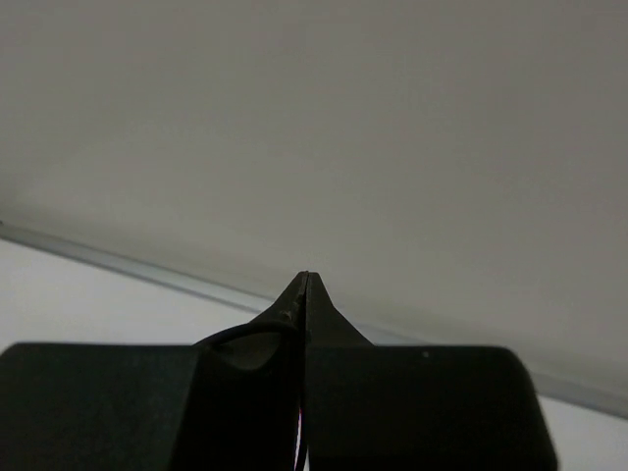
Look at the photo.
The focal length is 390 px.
<question>the camera and pixel (598, 30) more than 20 cm apart?</question>
<answer>yes</answer>
<question>the camera and pixel (487, 97) more than 20 cm apart?</question>
<answer>yes</answer>
<question>the camera and pixel (144, 88) more than 20 cm apart?</question>
<answer>yes</answer>
<question>the camera and pixel (120, 285) more than 100 cm apart?</question>
<answer>no</answer>
<question>the camera and pixel (604, 353) more than 83 cm apart?</question>
<answer>no</answer>
